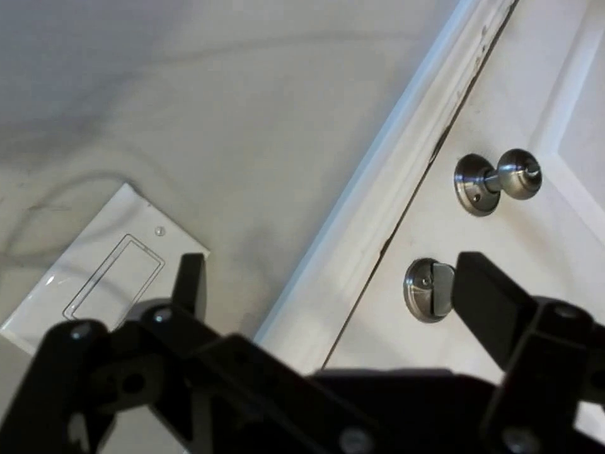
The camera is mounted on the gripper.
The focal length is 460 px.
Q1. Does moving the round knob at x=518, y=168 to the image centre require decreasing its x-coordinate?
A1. Yes

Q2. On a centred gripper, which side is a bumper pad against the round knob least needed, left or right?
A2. Left

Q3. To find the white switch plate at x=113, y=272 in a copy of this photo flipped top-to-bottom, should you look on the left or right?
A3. Left

